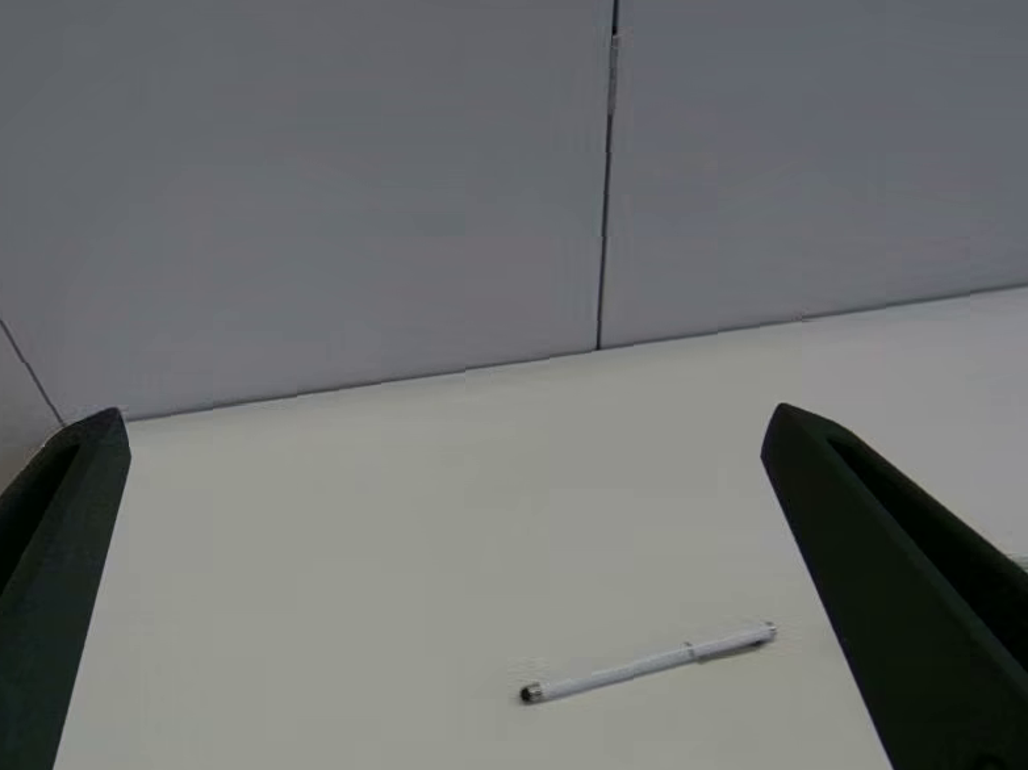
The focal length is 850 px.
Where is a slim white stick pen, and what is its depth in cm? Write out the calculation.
Location: (542, 691)
Endpoints: (520, 697), (775, 631)
Apparent size = sqrt((775 - 520)**2 + (697 - 631)**2) = 263 px
Real size ~ 13.9 cm
Depth = focal length * real size / apparent size = 850 * 13.9 / 263 = 44.9 cm
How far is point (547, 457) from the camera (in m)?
0.553
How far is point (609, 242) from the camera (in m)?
0.545
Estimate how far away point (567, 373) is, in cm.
60.3
